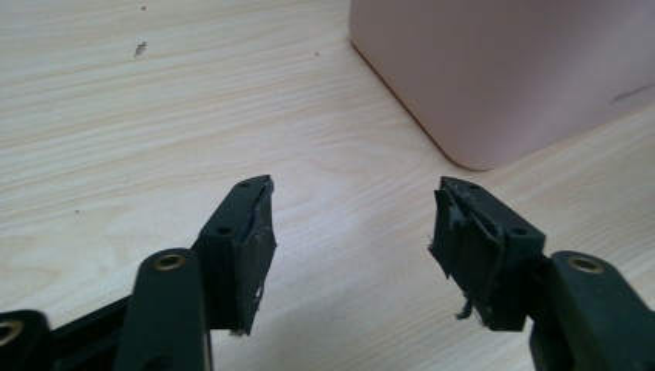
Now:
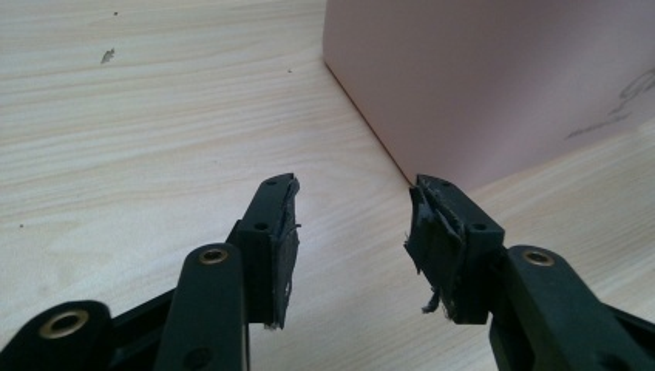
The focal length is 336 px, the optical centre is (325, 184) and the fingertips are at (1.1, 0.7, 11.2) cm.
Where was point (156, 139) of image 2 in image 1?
[194, 126]
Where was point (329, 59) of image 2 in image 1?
[356, 41]
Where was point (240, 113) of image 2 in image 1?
[272, 97]
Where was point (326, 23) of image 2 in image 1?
[351, 11]
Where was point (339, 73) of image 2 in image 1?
[366, 53]
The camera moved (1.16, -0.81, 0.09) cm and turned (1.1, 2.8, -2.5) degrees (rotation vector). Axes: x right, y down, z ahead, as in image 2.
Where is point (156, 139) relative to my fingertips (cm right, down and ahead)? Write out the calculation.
Same point in image 1: (194, 126)
Lens distortion: small
Corrected for the turn = (194, 126) rotated by (-1.1, -2.8, 2.5) degrees = (178, 125)
Disparity in x = 178 − 156 = 22 px
Pixels from centre = 178 − 325 = -147 px
Depth = (focal length × move right − pixels from centre × move ahead) / disparity = (336 × 1.16 − (-147) × 0.09) / 22 = (389.76 − (-13.23)) / 22 = 402.99 / 22 = 18.3 cm
Right of the camera = (x − centre x) × depth / focal length = (156 − 325) × 18.3 / 336 = -9.2 cm
Down from the camera = (y − centre y) × depth / focal length = (139 − 184) × 18.3 / 336 = -2.5 cm
Offset = (right, down, depth) − fingertips = (-9.2, -2.5, 18.3) − (1.1, 0.7, 11.2) = (-10.3, -3.2, 7.1) cm
Is that point where the fingertips would close? no
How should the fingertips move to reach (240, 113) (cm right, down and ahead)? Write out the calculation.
Same point in image 1: (272, 97)
Lens distortion: small
Corrected for the turn = (272, 97) rotated by (-1.1, -2.8, 2.5) degrees = (259, 101)
Disparity in x = 259 − 240 = 19 px
Pixels from centre = 259 − 325 = -66 px
Depth = (focal length × move right − pixels from centre × move ahead) / disparity = (336 × 1.16 − (-66) × 0.09) / 19 = (389.76 − (-5.94)) / 19 = 395.7 / 19 = 20.8 cm
Right of the camera = (x − centre x) × depth / focal length = (240 − 325) × 20.8 / 336 = -5.3 cm
Down from the camera = (y − centre y) × depth / focal length = (113 − 184) × 20.8 / 336 = -4.4 cm
Offset = (right, down, depth) − fingertips = (-5.3, -4.4, 20.8) − (1.1, 0.7, 11.2) = (-6.4, -5.1, 9.6) cm
Is that point where the fingertips would close? no
